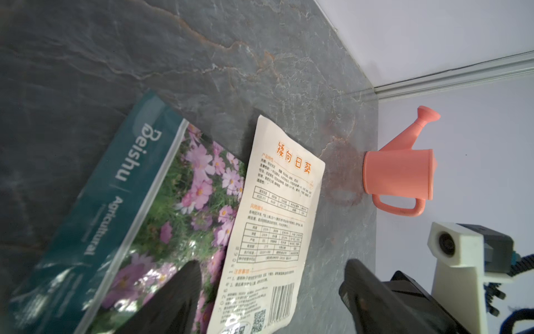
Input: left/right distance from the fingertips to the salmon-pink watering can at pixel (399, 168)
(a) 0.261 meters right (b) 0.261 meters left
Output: (a) 0.261 meters right
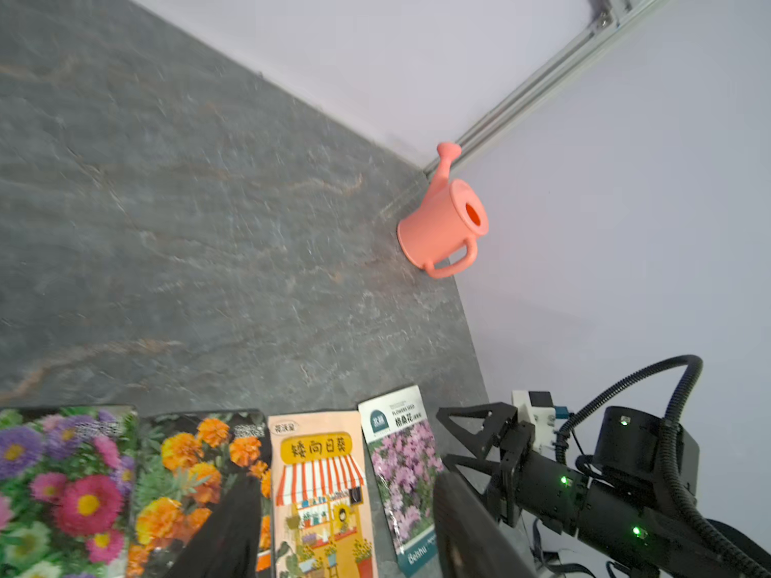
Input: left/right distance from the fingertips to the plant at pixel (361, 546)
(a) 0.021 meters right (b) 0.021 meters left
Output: (a) 0.021 meters right
